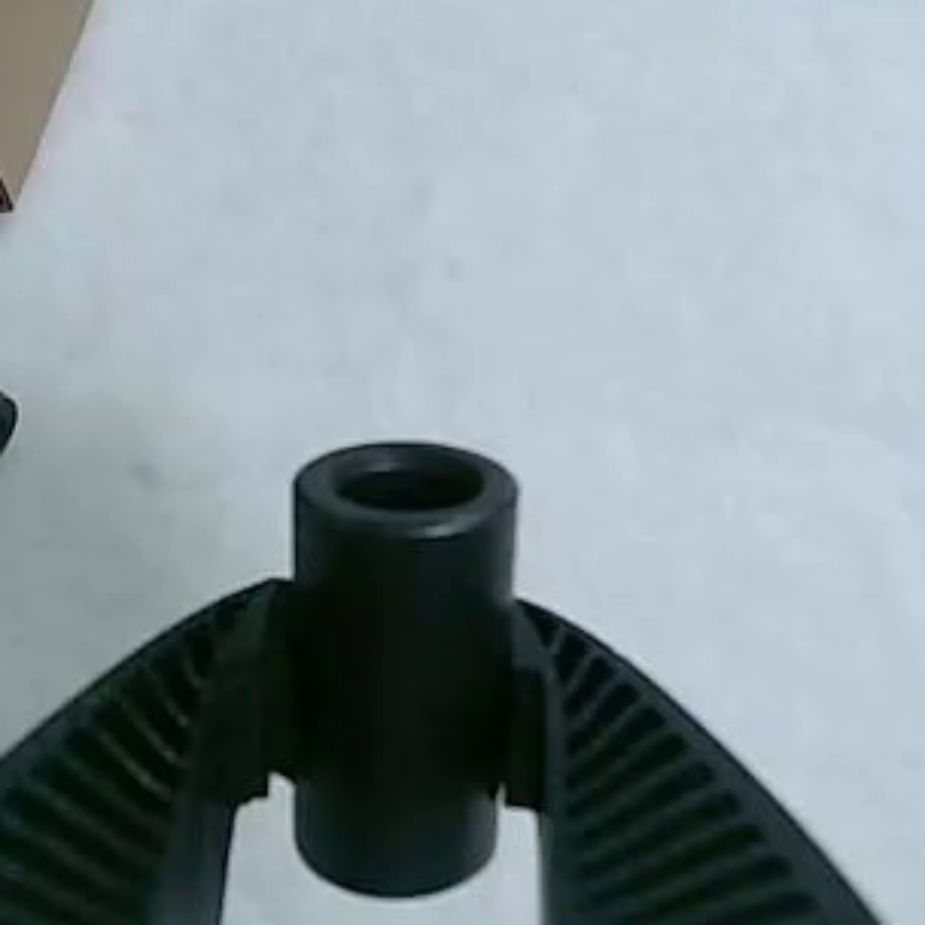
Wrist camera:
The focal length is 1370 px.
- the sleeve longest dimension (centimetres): 4.3
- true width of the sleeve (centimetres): 2.4
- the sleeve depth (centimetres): 12.0
